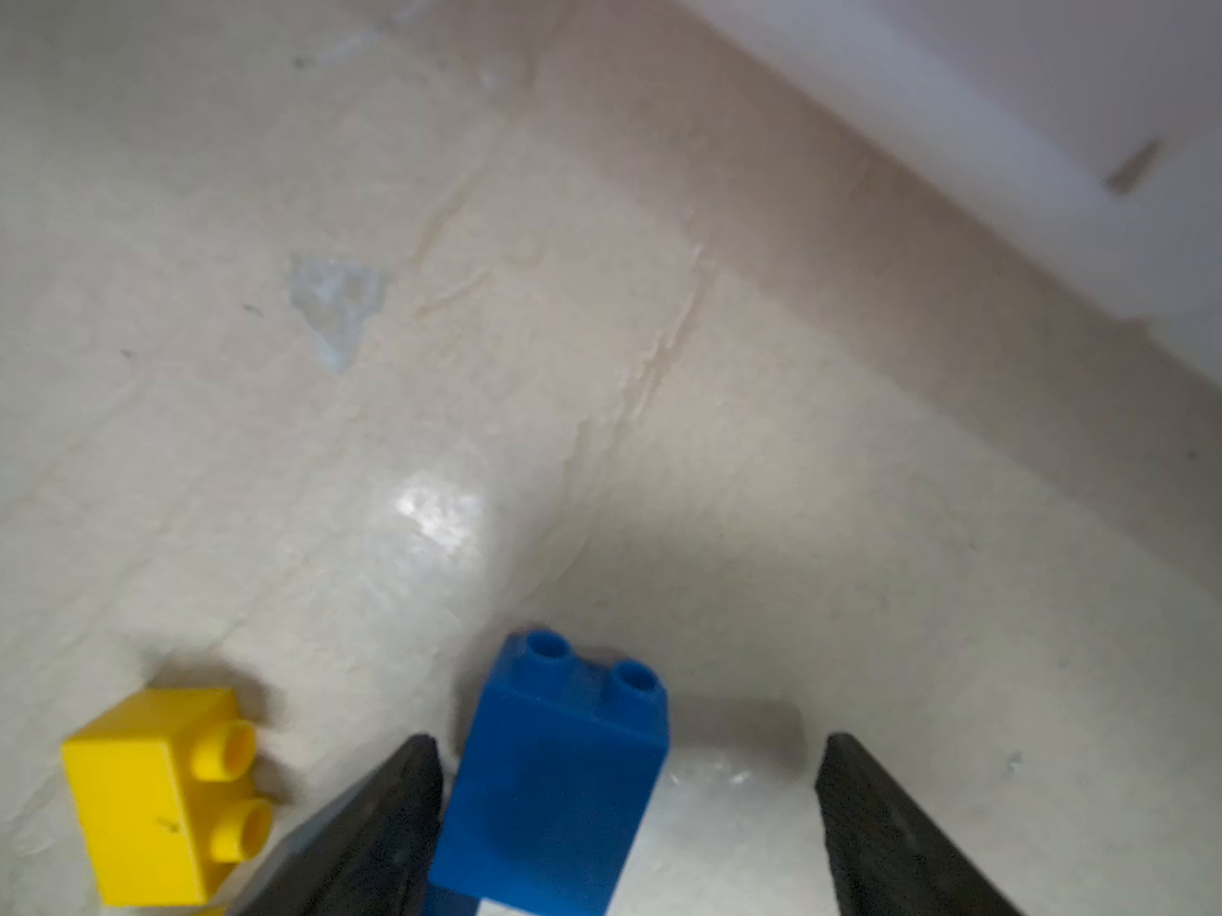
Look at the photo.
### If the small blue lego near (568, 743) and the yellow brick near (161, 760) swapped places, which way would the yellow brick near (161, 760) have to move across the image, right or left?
right

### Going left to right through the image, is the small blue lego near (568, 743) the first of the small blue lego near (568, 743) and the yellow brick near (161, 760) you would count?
no

